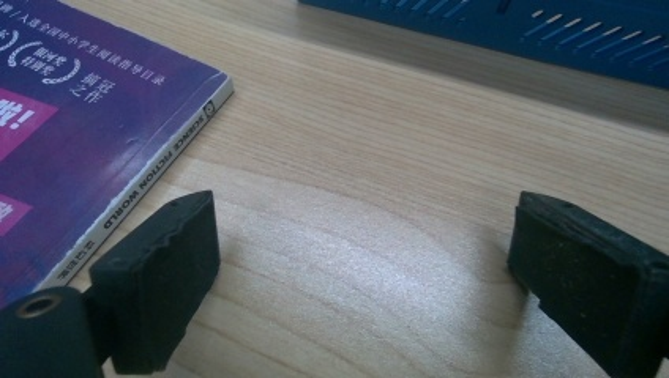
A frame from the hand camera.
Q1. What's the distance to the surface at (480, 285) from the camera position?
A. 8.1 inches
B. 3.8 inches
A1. B.

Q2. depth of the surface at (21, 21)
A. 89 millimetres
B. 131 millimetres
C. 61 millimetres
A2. B.

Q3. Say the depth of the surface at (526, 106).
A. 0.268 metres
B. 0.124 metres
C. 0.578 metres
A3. B.

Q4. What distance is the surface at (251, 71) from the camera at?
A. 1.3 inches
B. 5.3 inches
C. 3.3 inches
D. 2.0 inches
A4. B.

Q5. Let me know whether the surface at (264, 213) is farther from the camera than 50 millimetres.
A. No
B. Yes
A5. B.

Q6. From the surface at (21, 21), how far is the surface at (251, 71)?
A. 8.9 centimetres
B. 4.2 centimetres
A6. A.

